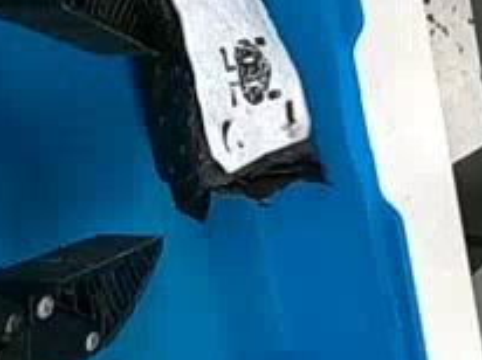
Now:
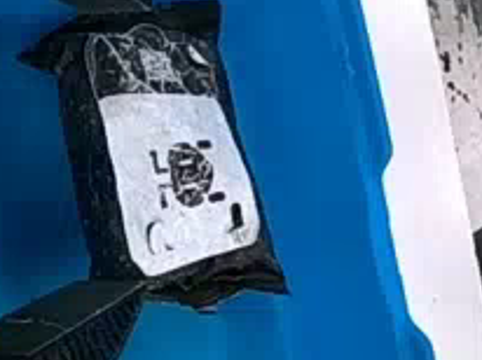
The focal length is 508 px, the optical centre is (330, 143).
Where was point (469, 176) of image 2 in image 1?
[446, 110]
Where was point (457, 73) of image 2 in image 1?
[437, 5]
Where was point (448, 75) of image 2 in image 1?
[428, 7]
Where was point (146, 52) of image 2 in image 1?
moved
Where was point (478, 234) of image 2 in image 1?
[456, 166]
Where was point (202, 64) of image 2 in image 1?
moved
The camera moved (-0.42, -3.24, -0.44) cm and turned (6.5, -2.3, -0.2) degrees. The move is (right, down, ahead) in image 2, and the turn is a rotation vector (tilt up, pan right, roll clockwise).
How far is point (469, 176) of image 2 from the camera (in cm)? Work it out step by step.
Same point in image 1: (446, 110)
Lens distortion: small
Corrected for the turn = (446, 110) rotated by (-6.5, 2.3, 0.2) degrees = (468, 168)
Parallax in y = 168 - 176 = -8 px, too small to triangulate
Estimated depth: about 188.1 cm
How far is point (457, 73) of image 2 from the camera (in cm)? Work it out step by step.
Same point in image 1: (437, 5)
Lens distortion: small
Corrected for the turn = (437, 5) rotated by (-6.5, 2.3, 0.2) degrees = (456, 65)
Parallax in y = 65 - 73 = -8 px, too small to triangulate
Estimated depth: about 191.7 cm
